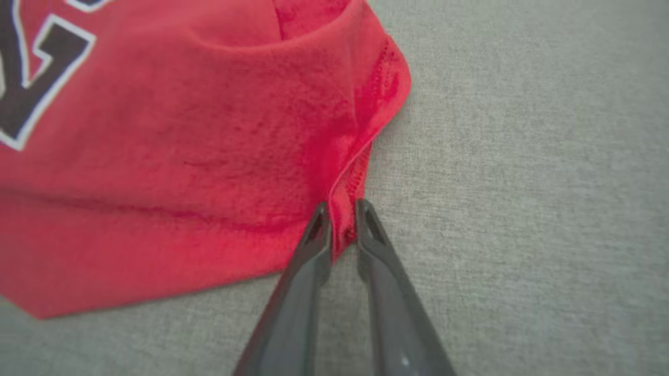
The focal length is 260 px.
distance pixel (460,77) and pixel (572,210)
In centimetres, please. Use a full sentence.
The real-world distance between pixel (460,77) and pixel (572,210) is approximately 8.5 centimetres.
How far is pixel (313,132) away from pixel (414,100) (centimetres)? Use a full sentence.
As the crow flies, pixel (313,132) to pixel (414,100) is 6.4 centimetres.
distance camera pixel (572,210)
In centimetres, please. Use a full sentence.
As far as I can tell, pixel (572,210) is 9.7 centimetres from the camera.
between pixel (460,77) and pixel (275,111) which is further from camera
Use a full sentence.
Comparing pixel (460,77) with pixel (275,111), the object at greater depth is pixel (460,77).
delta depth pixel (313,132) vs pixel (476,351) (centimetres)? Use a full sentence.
The additional distance from the camera to pixel (313,132), beyond pixel (476,351), is 2.3 centimetres.
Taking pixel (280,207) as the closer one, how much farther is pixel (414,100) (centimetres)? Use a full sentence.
The difference in camera distance, pixel (414,100) minus pixel (280,207), is 3.3 centimetres.
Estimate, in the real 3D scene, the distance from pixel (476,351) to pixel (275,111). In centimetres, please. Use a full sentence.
In the real scene, pixel (476,351) and pixel (275,111) are separated by 10.5 centimetres, point to point.
